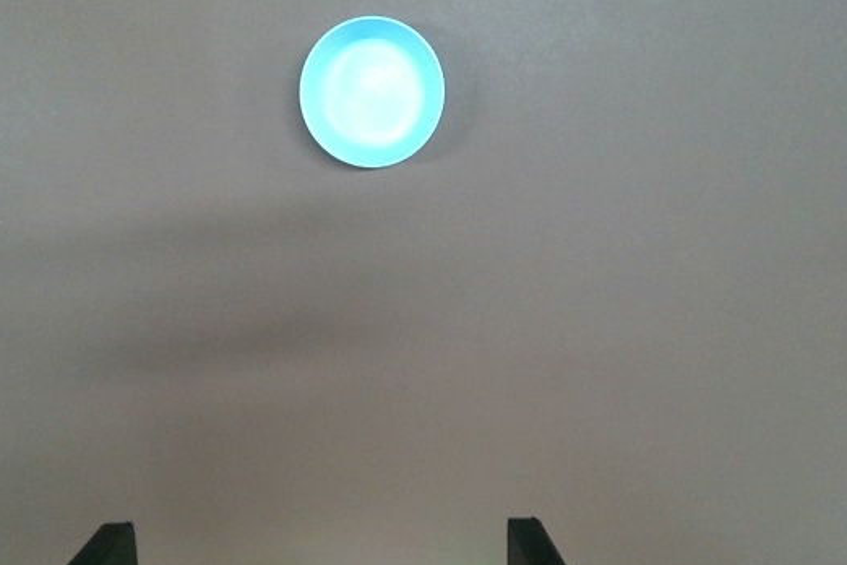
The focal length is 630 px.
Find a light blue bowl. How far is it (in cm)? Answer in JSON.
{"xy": [372, 75], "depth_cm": 54.6}
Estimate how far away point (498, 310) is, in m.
0.611
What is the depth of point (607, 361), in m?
0.623
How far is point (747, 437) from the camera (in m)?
0.643
